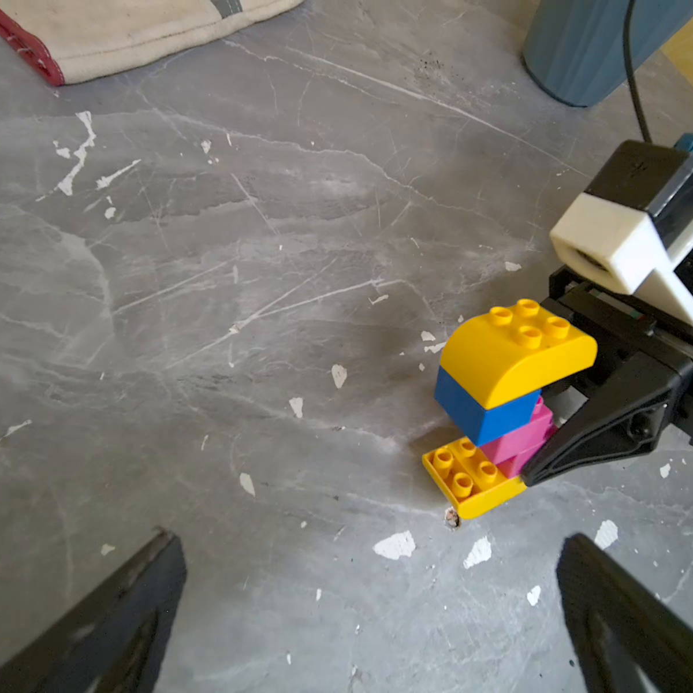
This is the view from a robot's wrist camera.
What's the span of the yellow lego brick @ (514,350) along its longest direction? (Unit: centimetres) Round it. 5 cm
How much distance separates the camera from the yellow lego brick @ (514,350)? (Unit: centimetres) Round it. 16 cm
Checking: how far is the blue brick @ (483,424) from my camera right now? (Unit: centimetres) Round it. 16 cm
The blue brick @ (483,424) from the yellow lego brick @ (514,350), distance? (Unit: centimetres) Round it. 3 cm
